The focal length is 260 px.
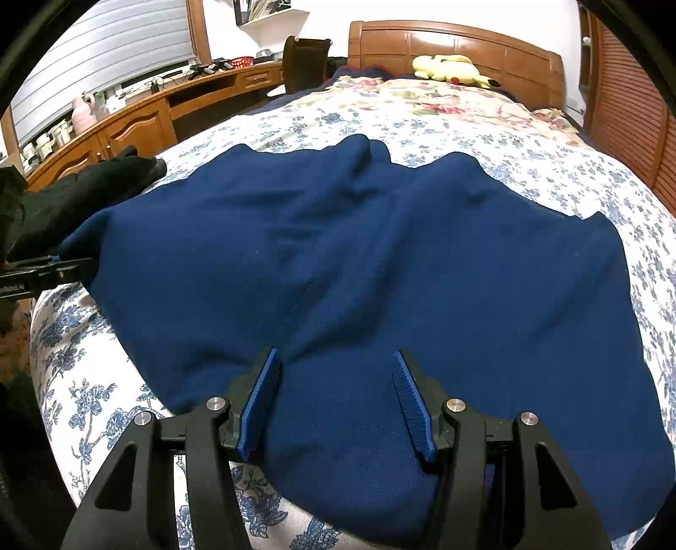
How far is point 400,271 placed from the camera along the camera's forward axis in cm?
14.7

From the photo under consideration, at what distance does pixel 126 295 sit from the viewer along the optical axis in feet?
0.438

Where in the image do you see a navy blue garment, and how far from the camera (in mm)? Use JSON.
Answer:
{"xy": [380, 275], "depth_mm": 143}

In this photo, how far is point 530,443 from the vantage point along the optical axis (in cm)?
5.1

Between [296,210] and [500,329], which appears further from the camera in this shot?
[296,210]

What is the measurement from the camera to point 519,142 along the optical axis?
0.359 metres

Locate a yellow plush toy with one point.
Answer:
(452, 70)

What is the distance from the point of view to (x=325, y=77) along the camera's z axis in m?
1.331

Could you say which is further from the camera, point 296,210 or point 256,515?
point 296,210

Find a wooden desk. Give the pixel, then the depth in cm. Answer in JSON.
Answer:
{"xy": [140, 114], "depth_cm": 75.6}

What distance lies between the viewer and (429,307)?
0.447ft

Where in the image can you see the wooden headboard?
(456, 42)

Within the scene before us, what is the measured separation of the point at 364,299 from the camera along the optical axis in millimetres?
135

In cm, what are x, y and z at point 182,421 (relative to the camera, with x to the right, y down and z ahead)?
(-4.8, 4.1, 6.7)

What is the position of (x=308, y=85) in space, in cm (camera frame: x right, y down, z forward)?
(-16.9, -122.6, 125.6)

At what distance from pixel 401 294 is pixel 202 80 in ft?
5.195

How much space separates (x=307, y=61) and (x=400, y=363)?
1.819 meters

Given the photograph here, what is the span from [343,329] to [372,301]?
2.1 centimetres

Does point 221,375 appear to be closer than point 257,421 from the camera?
No

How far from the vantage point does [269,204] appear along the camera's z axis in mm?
191

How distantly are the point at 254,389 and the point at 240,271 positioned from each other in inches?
3.09
